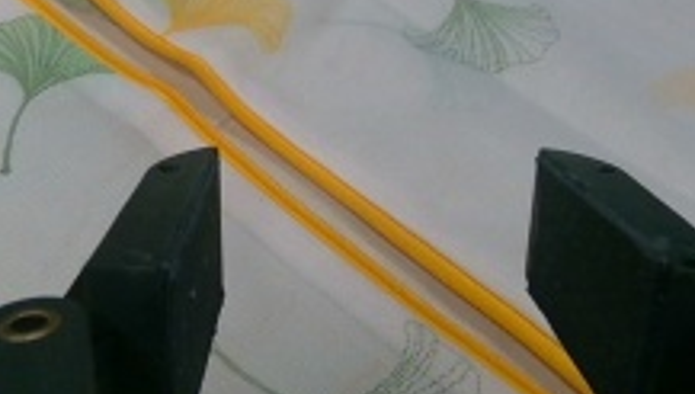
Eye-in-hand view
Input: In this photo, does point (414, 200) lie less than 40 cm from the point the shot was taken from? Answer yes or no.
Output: yes
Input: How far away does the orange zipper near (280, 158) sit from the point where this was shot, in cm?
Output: about 18.5 cm
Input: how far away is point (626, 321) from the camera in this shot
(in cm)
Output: about 8.0 cm
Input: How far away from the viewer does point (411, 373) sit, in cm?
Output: about 15.9 cm
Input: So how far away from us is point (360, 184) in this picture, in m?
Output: about 0.185 m
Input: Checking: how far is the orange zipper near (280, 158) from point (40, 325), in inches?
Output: about 4.8 in
